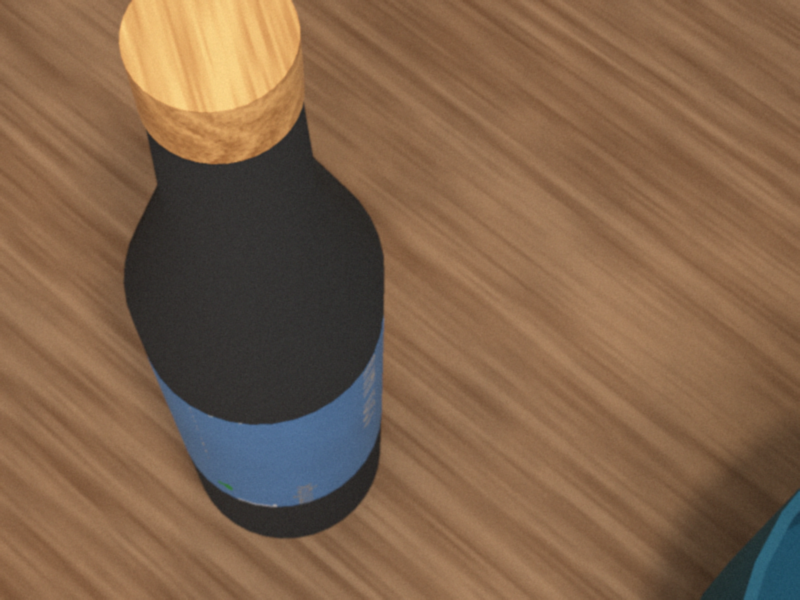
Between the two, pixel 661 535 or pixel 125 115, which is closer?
pixel 661 535

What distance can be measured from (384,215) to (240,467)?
0.14 m

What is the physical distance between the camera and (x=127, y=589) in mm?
414

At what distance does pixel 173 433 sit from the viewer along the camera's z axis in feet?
1.42

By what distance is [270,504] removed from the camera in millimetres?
382

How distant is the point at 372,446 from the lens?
1.281 ft

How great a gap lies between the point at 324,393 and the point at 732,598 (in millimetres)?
119

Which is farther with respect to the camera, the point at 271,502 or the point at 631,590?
the point at 631,590

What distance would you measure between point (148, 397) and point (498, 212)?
0.14 m

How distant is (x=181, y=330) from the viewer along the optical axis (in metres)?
0.28

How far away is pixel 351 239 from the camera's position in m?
0.29

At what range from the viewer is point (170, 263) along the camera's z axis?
273mm

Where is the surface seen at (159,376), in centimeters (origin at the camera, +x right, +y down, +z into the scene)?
(-5.8, 1.8, 31.8)

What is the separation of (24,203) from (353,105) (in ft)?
0.40

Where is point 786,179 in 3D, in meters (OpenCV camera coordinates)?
(0.138, -0.043, 0.477)

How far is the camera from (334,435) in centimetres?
34.2
